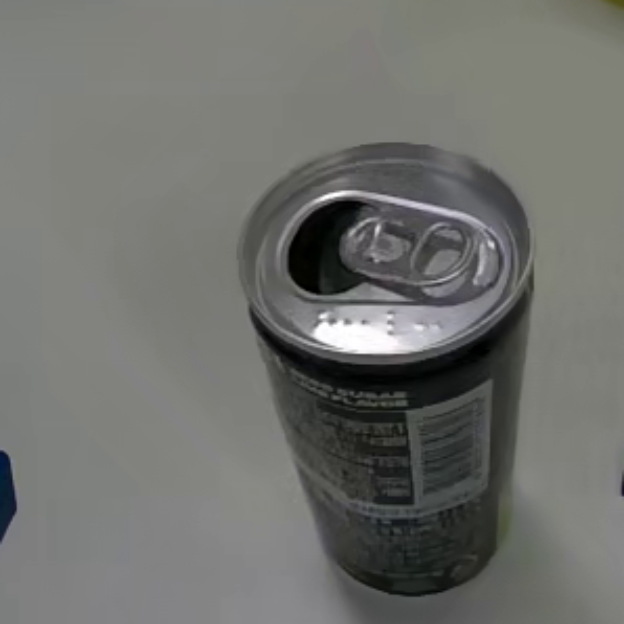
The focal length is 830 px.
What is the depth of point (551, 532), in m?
0.205
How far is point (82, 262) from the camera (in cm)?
29.3
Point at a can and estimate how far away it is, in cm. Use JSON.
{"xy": [388, 365], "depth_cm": 13.0}
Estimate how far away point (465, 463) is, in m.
0.157
